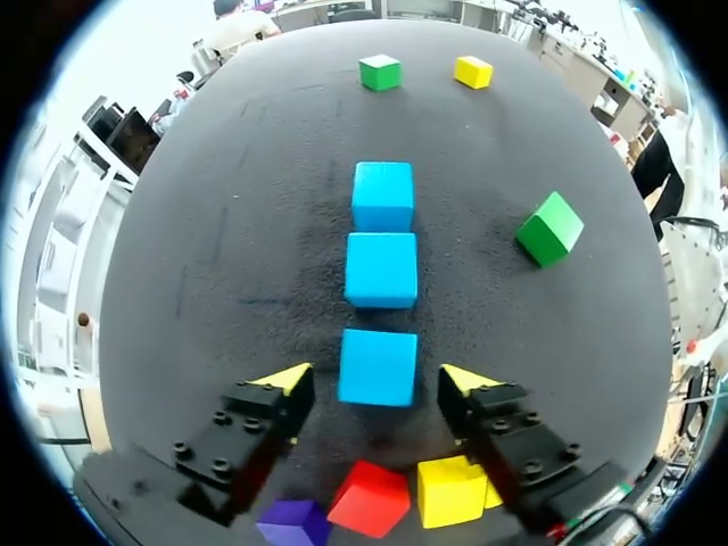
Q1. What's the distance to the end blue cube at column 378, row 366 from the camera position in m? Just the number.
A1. 0.090

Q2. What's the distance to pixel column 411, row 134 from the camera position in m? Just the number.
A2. 0.163

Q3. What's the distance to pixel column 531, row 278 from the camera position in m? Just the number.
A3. 0.128

